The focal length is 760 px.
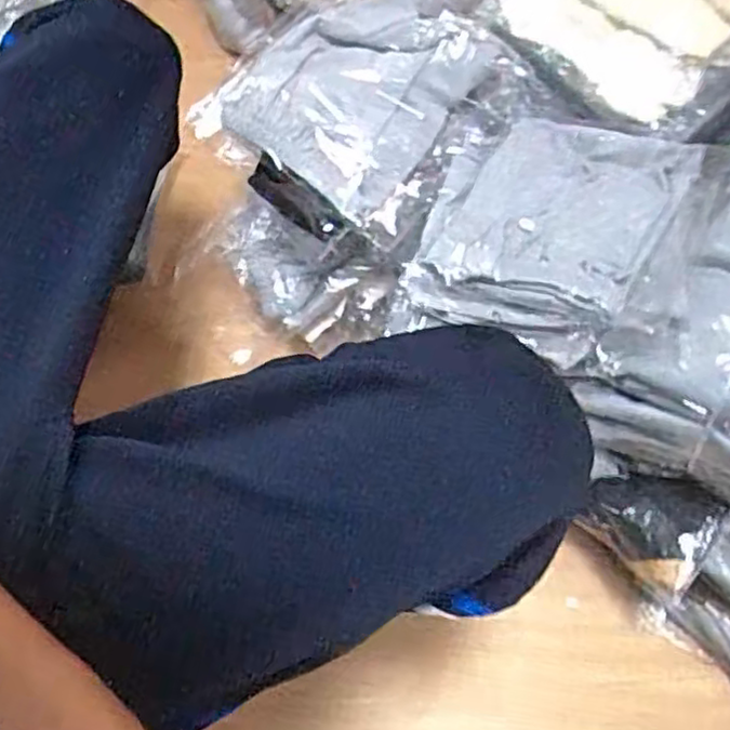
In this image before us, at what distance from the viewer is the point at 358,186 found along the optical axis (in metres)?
0.72

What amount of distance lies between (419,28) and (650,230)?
11.91 inches

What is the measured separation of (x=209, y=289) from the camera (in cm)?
92.7

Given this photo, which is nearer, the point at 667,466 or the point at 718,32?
the point at 667,466

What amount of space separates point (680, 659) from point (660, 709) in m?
0.05

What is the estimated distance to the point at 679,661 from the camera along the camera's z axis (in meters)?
0.78

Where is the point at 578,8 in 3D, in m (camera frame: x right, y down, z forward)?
(0.228, -0.384, 0.822)

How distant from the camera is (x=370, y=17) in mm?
764

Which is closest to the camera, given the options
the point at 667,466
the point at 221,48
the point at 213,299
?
the point at 667,466

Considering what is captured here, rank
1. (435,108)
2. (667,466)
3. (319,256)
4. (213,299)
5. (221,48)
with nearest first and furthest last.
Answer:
1. (667,466)
2. (435,108)
3. (319,256)
4. (213,299)
5. (221,48)

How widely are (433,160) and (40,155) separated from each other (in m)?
0.37

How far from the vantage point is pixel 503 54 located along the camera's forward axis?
0.78 metres

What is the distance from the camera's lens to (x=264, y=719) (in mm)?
723

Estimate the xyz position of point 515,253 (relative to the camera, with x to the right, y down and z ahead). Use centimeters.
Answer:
(12.9, -9.7, 66.7)

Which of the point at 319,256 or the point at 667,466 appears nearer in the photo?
the point at 667,466

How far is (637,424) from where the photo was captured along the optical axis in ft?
2.19

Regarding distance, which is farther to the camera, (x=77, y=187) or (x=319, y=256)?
(x=319, y=256)

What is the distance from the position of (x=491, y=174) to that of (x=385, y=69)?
0.478ft

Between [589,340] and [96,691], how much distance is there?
454 mm

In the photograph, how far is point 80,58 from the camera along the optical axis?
0.60m

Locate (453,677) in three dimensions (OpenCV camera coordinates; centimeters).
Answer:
(8.5, 30.4, 76.1)

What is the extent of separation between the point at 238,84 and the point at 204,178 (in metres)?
0.37

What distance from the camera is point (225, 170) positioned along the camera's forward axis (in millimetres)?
1060
